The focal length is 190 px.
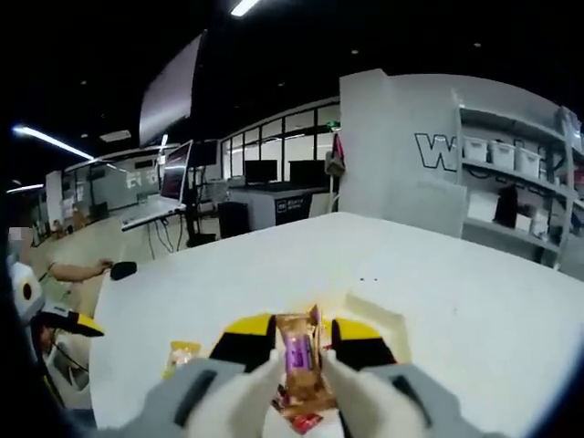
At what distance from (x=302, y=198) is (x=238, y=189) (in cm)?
94.7

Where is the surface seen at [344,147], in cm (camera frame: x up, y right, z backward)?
(113.4, 59.2, -241.4)

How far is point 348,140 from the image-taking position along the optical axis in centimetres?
235.8

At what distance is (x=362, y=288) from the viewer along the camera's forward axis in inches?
15.08

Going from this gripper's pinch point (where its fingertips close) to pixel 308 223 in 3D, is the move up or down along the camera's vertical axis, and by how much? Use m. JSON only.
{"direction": "up", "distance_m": 0.086}

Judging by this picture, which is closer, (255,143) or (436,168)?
(436,168)

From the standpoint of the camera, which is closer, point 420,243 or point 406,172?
point 420,243

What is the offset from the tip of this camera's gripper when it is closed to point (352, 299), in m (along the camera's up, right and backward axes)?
(-0.065, 0.077, -0.179)

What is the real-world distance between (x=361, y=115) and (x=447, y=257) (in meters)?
2.331

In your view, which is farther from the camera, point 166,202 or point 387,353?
point 166,202

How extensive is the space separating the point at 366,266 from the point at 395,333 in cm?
25.3

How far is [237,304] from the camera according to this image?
33.0 cm

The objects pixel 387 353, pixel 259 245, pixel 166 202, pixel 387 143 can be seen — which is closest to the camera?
pixel 387 353

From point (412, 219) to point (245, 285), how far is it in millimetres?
875

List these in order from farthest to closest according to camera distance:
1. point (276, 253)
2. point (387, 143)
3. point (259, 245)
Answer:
point (387, 143) → point (259, 245) → point (276, 253)

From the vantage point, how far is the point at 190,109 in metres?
0.408

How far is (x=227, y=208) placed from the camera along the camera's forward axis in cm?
247.9

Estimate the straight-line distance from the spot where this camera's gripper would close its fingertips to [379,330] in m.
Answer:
0.200

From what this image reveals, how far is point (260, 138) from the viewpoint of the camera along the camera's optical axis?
14.792ft

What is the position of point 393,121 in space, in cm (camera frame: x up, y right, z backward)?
(136.7, 116.7, -193.7)

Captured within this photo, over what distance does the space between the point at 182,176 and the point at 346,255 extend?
611 mm

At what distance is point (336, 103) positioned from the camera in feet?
9.620

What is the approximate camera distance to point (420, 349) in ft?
0.686

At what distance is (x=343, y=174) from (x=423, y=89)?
1723 mm

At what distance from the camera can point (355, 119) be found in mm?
2215

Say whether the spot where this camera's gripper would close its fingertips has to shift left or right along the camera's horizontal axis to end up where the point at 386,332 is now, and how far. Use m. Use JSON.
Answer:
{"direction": "right", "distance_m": 0.121}

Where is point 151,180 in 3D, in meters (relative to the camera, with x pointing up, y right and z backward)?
(1.614, -4.872, -4.646)
